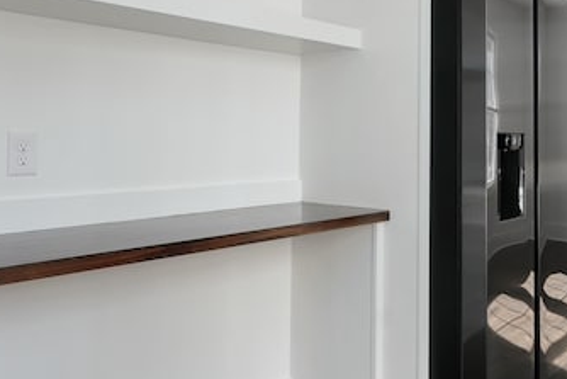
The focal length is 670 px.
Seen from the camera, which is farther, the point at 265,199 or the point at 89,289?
the point at 265,199

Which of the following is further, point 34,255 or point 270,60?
point 270,60

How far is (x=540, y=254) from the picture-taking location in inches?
96.5

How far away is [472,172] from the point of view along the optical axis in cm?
212

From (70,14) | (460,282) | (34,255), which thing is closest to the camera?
(34,255)

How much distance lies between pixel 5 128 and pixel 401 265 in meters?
1.26

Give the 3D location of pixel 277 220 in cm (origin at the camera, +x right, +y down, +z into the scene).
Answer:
(-1, 9, 205)

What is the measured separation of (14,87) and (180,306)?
2.78ft

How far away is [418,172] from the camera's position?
2.19 metres

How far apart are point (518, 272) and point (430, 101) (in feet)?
2.28

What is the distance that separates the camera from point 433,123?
2183mm

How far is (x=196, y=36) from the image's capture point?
84.1 inches

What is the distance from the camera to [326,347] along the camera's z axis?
8.08 feet

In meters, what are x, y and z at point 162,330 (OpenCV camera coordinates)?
(-0.37, 0.44, 2.20)

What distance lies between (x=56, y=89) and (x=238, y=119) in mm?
648

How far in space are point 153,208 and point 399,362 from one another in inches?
37.7

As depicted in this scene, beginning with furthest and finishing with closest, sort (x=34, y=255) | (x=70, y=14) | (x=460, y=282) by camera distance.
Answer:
(x=460, y=282)
(x=70, y=14)
(x=34, y=255)

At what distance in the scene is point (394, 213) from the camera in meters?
2.26

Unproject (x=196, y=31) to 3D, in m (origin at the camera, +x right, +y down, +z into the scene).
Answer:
(-0.26, -0.47, 2.04)

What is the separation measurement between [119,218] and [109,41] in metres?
0.51

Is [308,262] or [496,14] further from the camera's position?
[308,262]

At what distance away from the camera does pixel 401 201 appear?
7.36 feet

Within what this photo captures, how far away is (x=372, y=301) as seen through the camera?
2.31 metres
